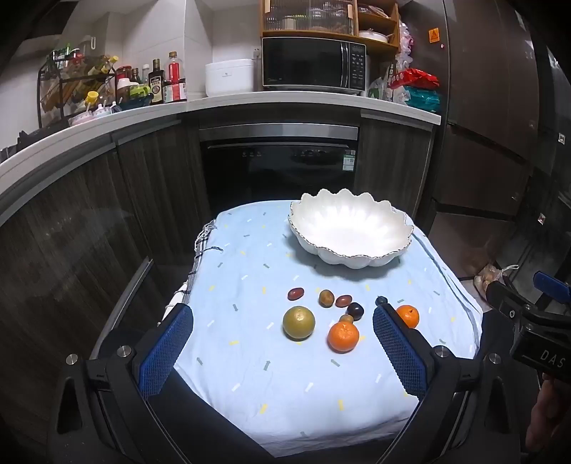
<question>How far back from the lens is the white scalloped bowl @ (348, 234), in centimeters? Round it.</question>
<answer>52 cm or so.</answer>
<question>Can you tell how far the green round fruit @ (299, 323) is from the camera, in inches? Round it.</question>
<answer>11 in from the camera.</answer>
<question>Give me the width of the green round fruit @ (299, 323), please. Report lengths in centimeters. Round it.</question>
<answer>Roughly 5 cm.</answer>
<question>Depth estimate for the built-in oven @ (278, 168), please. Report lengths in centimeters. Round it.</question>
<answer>About 79 cm.</answer>
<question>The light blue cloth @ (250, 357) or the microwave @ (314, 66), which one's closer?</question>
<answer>The light blue cloth, it seems.</answer>
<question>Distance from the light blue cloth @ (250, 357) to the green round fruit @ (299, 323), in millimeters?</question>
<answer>About 86 mm.</answer>
